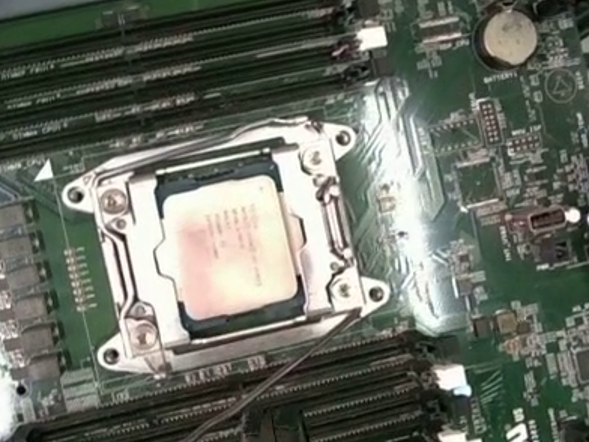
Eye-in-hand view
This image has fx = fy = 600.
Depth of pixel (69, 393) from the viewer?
19.9 cm

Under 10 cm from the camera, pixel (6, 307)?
nope

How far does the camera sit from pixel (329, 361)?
21.2 cm

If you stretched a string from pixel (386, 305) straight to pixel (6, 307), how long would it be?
13.2 cm

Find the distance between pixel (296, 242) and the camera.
20.5 cm

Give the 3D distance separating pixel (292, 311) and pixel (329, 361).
2.3 cm

